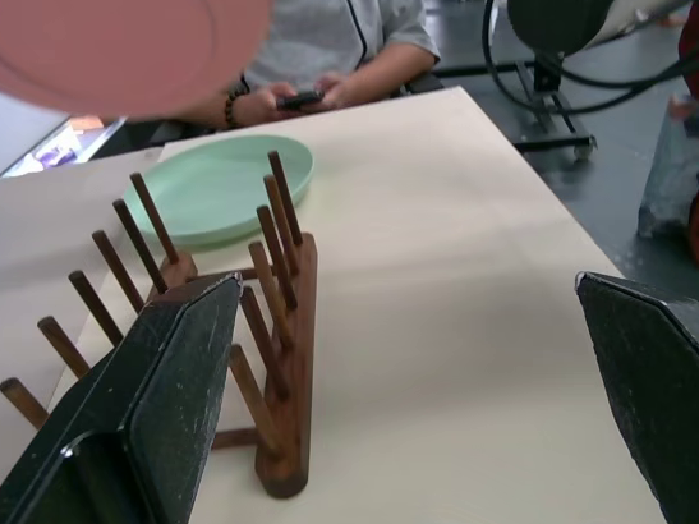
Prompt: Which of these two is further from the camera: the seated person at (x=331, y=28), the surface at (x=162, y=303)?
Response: The seated person at (x=331, y=28)

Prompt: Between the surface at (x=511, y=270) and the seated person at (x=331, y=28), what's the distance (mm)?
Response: 753 mm

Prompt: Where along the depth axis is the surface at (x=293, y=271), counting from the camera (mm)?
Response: 379 mm

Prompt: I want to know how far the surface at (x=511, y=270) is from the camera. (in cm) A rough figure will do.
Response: 37 cm

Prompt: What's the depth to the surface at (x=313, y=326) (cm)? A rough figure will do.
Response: 35 cm

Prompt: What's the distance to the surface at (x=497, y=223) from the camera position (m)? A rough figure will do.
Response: 0.42 m

